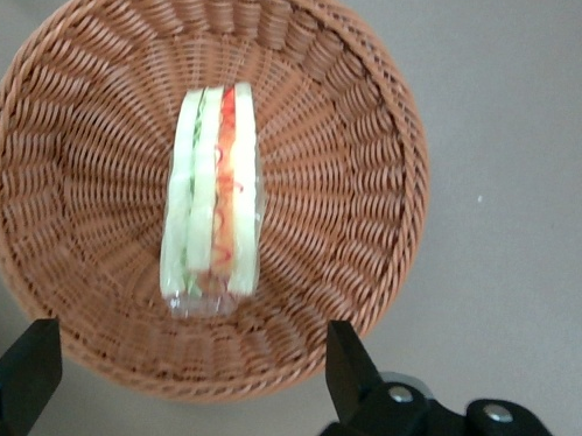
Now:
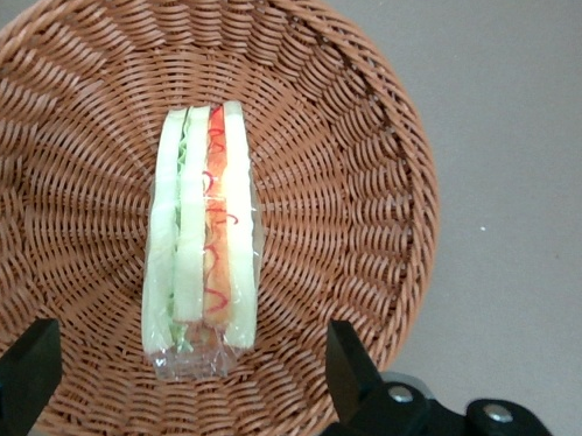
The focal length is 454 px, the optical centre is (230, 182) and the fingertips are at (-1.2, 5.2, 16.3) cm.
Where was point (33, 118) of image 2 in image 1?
[69, 100]
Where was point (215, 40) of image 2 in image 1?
[228, 27]
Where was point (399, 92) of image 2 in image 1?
[394, 74]
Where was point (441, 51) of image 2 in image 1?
[442, 31]
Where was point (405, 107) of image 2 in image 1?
[399, 87]
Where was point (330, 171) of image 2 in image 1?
[334, 145]
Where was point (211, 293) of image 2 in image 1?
[217, 249]
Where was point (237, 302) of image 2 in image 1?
[239, 256]
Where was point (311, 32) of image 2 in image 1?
[314, 19]
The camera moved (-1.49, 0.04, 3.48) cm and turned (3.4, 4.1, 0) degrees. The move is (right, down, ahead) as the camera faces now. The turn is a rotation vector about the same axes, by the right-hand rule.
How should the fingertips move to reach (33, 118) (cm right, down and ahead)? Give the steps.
Same point in image 1: (69, 100)
Lens distortion: small
With the camera's turn undone = (69, 100) rotated by (-3.4, -4.1, 0) degrees = (33, 126)
Disparity in y = 126 - 118 = 8 px, too small to triangulate
Depth by eye ≈ 28.5 cm
Right of the camera = (x - centre x) × depth / focal length = (33 - 230) × 28.5 / 454 = -12.4 cm
Down from the camera = (y - centre y) × depth / focal length = (118 - 182) × 28.5 / 454 = -4.0 cm
From the fingertips = (right, down, depth) - fingertips = (-12.4, -4.0, 28.5) - (-1.2, 5.2, 16.3) = (-11.2, -9.2, 12.2) cm
Between the fingers? no
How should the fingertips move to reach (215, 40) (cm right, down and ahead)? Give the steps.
Same point in image 1: (228, 27)
Lens distortion: small
With the camera's turn undone = (228, 27) rotated by (-3.4, -4.1, 0) degrees = (196, 56)
Disparity in x = 196 - 215 = -19 px
Pixels from centre = 196 - 230 = -34 px
Depth = (focal length × move right - pixels from centre × move ahead) / disparity = (454 × (-1.49) - (-34) × 3.48) / (-19) = (-676.46 - (-118.32)) / (-19) = -558.14 / (-19) = 29.4 cm
Right of the camera = (x - centre x) × depth / focal length = (215 - 230) × 29.4 / 454 = -1.0 cm
Down from the camera = (y - centre y) × depth / focal length = (40 - 182) × 29.4 / 454 = -9.2 cm
From the fingertips = (right, down, depth) - fingertips = (-1.0, -9.2, 29.4) - (-1.2, 5.2, 16.3) = (0.2, -14.4, 13.1) cm
Between the fingers? no
